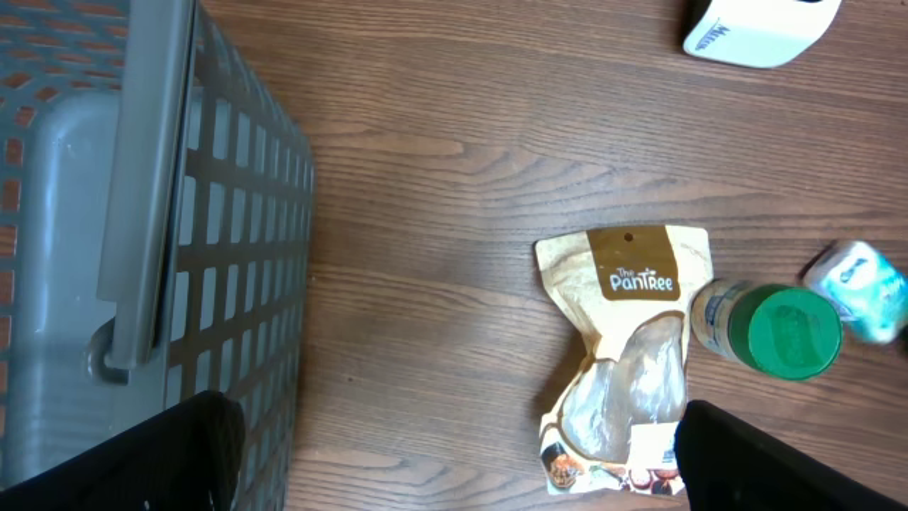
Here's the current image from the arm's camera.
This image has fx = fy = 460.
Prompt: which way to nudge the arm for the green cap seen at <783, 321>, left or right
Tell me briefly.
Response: The green cap seen at <783, 321>? right.

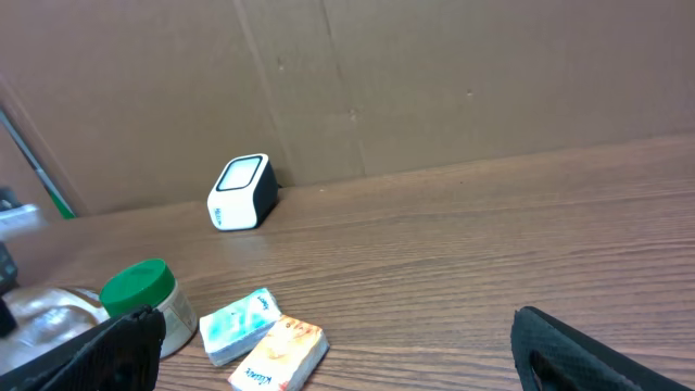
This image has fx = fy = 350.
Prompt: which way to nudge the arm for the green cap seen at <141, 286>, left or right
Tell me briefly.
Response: The green cap seen at <141, 286>? left.

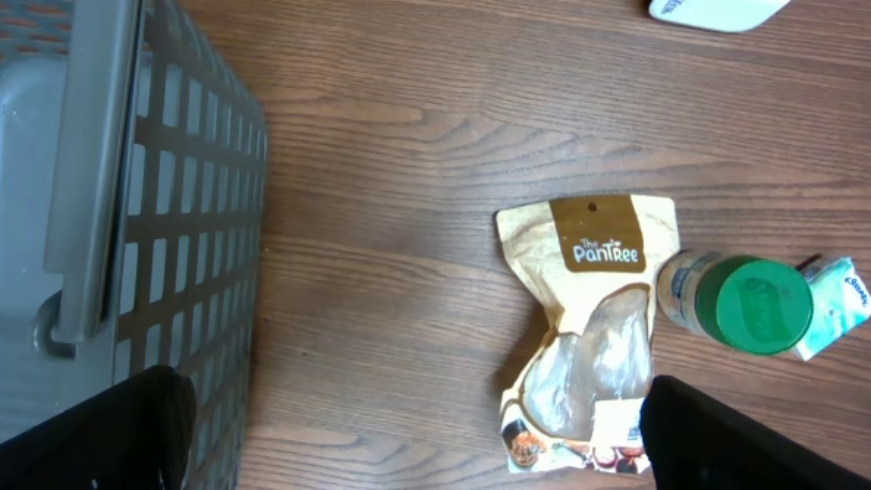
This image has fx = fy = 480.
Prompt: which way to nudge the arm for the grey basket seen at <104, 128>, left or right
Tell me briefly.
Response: The grey basket seen at <104, 128>? left.

